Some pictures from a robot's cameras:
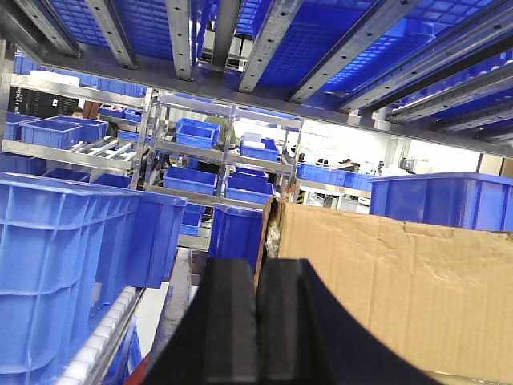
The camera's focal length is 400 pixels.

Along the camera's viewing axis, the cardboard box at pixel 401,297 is 16.7 inches out.
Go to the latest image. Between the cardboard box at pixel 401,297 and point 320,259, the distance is 3.7 inches.
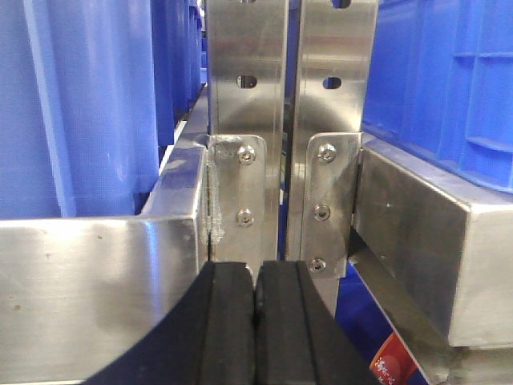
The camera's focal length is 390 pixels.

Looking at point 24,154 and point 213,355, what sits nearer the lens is point 213,355.
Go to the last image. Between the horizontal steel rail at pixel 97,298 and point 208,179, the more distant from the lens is point 208,179.
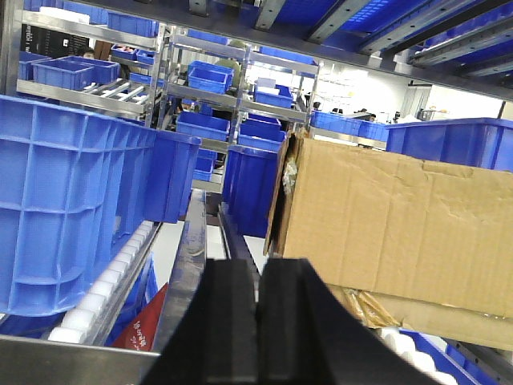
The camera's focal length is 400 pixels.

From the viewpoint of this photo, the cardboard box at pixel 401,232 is 17.0 inches away.
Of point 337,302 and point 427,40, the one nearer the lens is point 337,302.
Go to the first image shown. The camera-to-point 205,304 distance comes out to 3.6 inches.
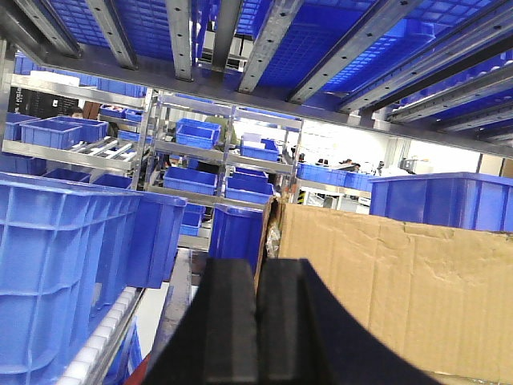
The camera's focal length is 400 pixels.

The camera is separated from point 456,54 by 26.3 inches.
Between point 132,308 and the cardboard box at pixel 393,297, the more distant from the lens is point 132,308.
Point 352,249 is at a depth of 16.9 inches.
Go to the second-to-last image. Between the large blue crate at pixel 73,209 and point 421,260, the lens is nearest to the large blue crate at pixel 73,209.
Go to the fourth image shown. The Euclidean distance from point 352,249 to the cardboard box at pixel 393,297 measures 2.6 inches.
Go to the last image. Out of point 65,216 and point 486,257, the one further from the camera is point 486,257.
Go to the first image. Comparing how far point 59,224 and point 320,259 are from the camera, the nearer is point 59,224.
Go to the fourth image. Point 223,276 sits 4.0 inches from the camera.
